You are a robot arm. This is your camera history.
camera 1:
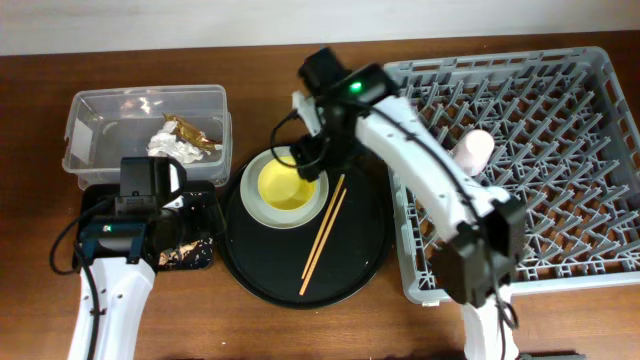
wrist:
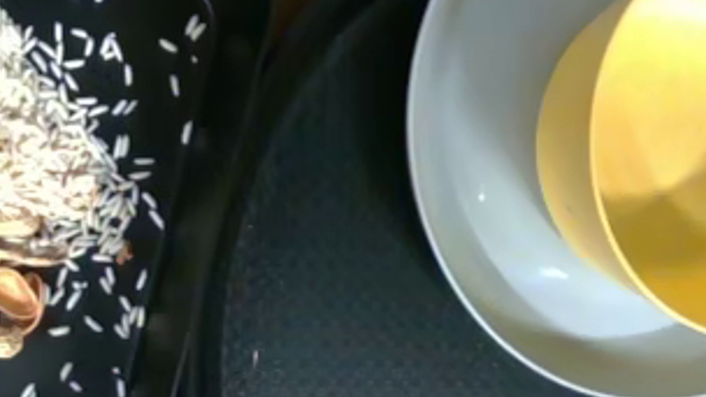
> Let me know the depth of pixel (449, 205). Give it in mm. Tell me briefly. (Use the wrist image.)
Maybe 260 mm.
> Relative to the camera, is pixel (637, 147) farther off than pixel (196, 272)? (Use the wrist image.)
yes
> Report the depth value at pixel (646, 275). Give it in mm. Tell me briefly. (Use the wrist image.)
That's 271 mm.
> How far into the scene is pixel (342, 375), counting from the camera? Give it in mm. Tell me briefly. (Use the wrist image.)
About 255 mm.
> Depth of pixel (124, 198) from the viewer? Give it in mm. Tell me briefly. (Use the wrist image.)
The depth is 232 mm.
